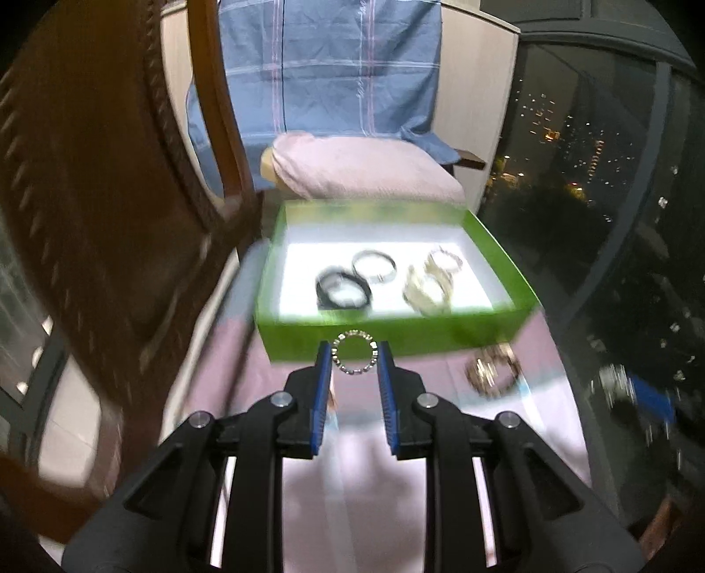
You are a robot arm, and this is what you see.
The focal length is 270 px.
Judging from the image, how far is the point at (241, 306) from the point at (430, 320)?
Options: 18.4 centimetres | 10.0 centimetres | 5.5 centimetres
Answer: 18.4 centimetres
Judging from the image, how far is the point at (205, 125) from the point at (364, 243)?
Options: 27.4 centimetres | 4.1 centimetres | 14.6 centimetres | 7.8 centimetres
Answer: 27.4 centimetres
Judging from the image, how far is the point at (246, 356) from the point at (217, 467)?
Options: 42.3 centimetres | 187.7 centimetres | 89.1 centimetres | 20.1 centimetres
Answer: 20.1 centimetres
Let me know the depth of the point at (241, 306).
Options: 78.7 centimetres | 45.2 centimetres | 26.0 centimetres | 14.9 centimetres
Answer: 26.0 centimetres
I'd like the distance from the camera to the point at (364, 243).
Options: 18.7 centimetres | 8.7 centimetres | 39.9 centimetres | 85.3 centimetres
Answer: 39.9 centimetres
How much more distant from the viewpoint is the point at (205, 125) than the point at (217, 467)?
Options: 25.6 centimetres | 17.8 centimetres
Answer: 17.8 centimetres
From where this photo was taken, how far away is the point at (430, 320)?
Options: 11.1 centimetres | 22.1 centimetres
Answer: 22.1 centimetres
